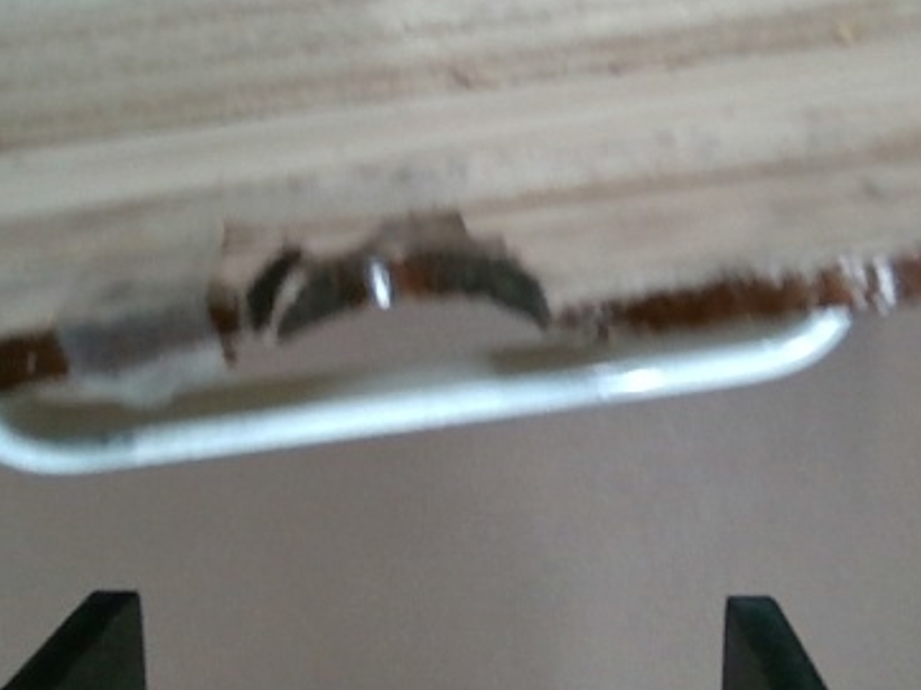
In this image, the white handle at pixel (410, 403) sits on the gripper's left.
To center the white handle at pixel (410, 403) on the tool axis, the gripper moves 1 centimetre to the left and 2 centimetres up.
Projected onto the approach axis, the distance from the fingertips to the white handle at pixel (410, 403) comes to 10 centimetres.
